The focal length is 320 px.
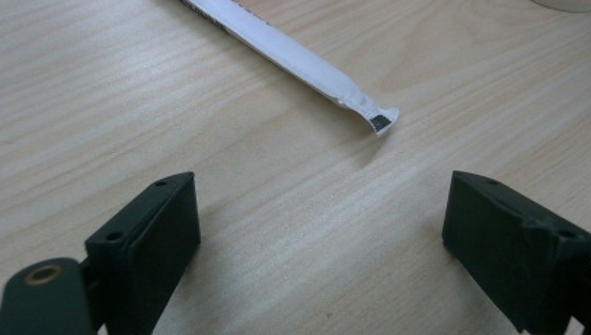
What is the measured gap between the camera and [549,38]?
0.150 metres

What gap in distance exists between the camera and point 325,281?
0.314 ft

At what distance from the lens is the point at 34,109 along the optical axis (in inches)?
5.01

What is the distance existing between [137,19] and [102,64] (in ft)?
0.104

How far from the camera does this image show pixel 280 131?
0.122m

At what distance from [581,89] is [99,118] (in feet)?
0.662

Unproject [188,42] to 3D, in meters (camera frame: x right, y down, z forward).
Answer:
(-0.049, -0.058, 0.146)

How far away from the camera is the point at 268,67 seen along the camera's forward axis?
139 mm

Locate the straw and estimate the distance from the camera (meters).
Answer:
(296,60), 0.131 meters

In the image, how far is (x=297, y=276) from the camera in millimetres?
96

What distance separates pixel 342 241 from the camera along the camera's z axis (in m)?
0.102

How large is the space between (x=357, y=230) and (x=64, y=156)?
0.109 meters

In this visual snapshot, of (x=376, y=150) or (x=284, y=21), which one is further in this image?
(x=284, y=21)

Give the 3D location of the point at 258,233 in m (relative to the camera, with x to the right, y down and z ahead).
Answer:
(-0.012, 0.022, 0.103)

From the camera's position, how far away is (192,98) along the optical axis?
130mm

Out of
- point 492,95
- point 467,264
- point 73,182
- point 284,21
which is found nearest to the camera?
point 467,264

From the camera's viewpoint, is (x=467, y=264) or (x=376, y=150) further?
(x=376, y=150)

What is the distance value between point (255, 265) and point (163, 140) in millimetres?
60
